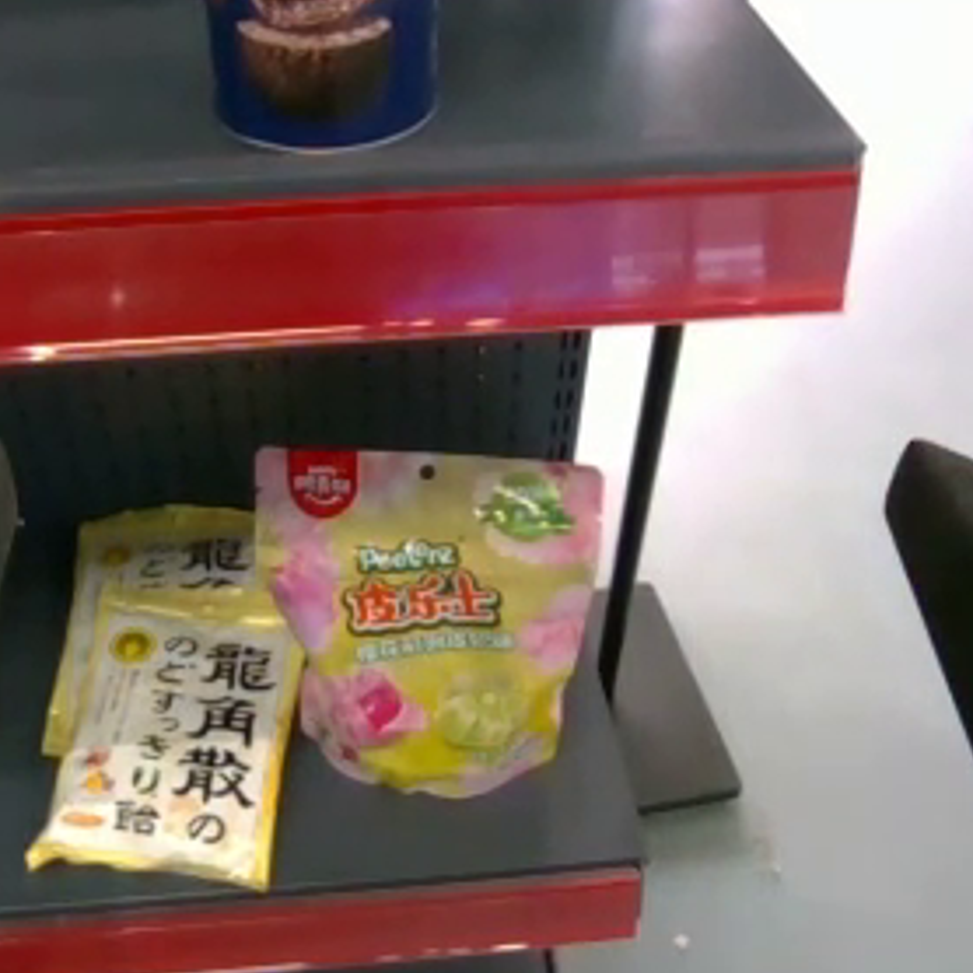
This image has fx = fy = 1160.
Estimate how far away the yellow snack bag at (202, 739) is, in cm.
68.1
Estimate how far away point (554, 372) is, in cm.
79.3
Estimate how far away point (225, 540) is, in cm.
79.3
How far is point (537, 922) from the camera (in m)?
0.647
